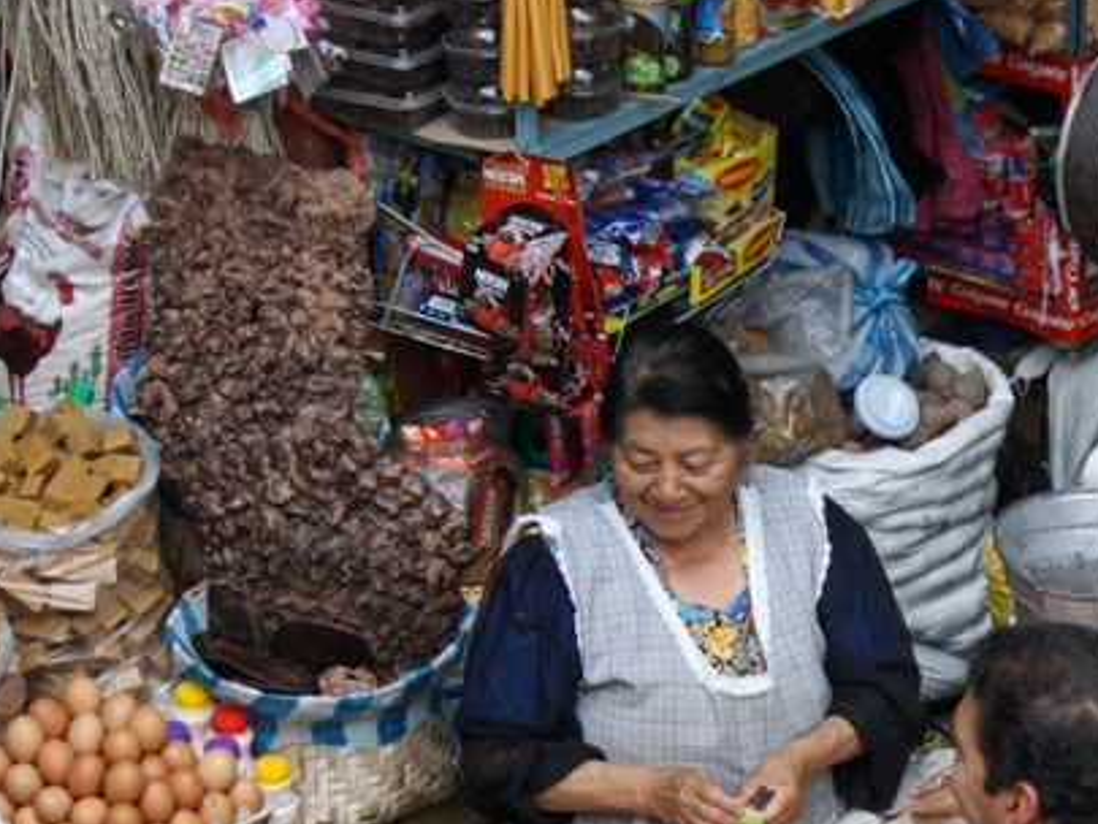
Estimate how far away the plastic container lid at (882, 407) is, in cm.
441.0
